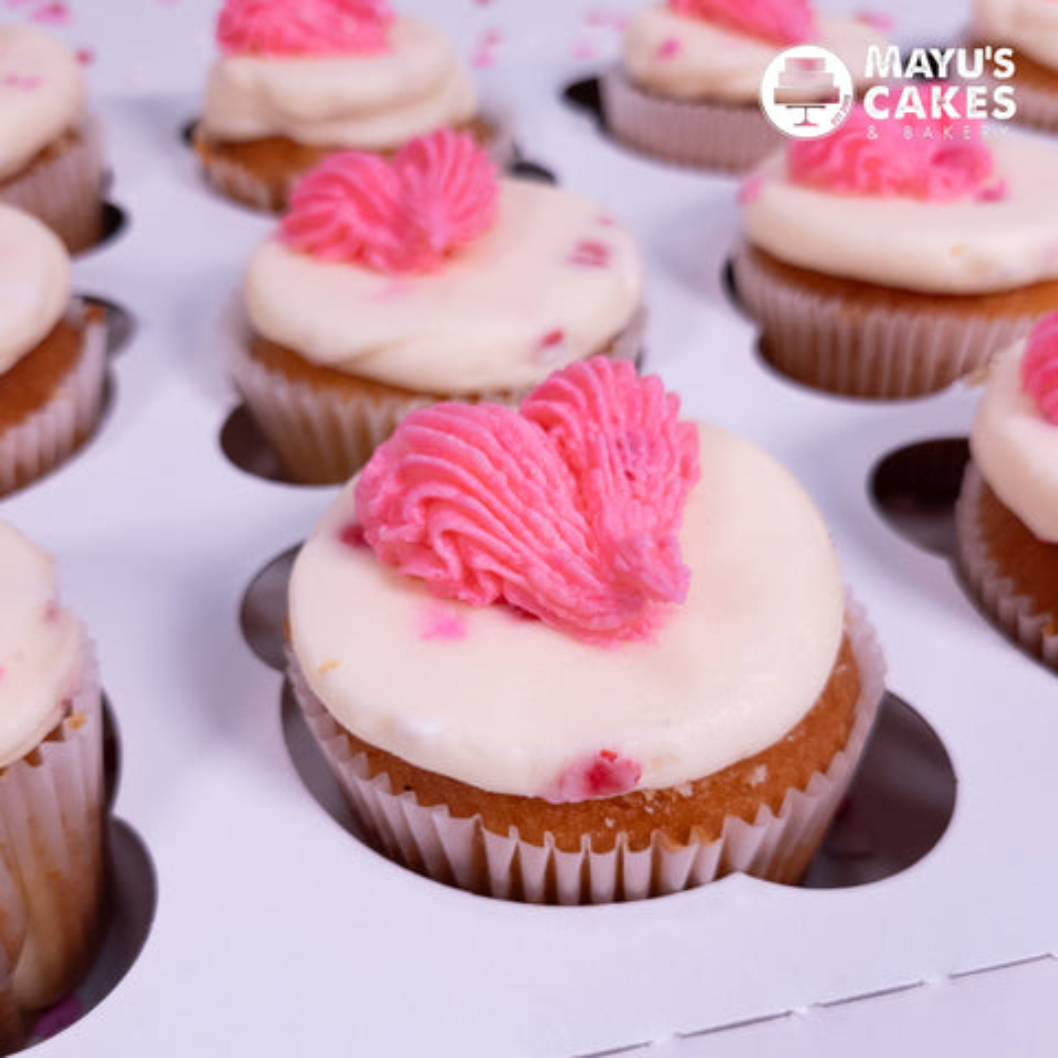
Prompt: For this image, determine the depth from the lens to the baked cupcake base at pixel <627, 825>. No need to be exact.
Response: 25 centimeters

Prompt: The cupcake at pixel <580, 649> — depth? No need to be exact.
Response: 25 centimeters

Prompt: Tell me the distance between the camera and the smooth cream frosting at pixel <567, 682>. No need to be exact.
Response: 25 centimeters

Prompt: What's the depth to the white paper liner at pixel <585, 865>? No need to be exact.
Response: 25 centimeters

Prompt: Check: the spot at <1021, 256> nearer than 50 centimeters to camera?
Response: Yes

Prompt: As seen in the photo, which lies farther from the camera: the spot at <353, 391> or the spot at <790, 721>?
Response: The spot at <353, 391>

